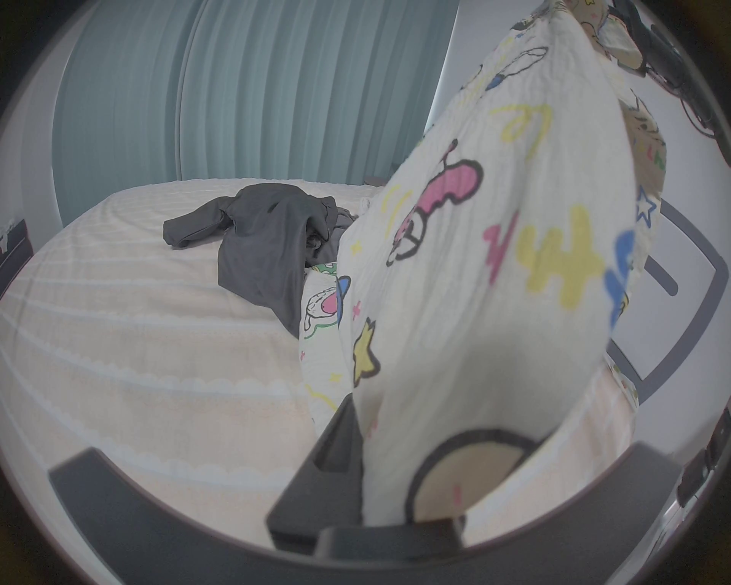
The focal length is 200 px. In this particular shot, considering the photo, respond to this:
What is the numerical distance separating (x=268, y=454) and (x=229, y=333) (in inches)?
5.29

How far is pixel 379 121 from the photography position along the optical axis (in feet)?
3.70

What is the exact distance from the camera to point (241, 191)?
367 mm

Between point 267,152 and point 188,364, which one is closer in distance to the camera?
point 188,364

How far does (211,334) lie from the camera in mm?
183

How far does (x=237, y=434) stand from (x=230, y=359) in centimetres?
7.5

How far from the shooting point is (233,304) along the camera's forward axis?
22.4 centimetres

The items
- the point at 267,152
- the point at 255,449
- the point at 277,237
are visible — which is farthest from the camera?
the point at 267,152

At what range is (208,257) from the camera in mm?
288

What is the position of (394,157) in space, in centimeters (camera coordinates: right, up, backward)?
(22.8, 104.9, -134.6)

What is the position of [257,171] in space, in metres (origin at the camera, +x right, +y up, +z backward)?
(-0.713, 0.800, -1.089)

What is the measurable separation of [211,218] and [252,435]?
38.1 cm

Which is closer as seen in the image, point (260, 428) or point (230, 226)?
point (260, 428)

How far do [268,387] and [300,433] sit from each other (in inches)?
2.00

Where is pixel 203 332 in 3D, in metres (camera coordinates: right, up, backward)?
(-0.183, -0.046, -0.182)

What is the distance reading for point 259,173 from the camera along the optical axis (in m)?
1.09

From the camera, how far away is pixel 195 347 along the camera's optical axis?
16.6cm

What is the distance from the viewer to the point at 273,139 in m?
0.99

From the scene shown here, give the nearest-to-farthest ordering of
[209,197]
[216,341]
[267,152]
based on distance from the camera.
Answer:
[216,341], [209,197], [267,152]

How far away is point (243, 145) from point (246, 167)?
14.8 centimetres

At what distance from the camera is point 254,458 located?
0.365ft

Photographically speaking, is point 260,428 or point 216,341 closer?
point 260,428

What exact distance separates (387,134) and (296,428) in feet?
5.51
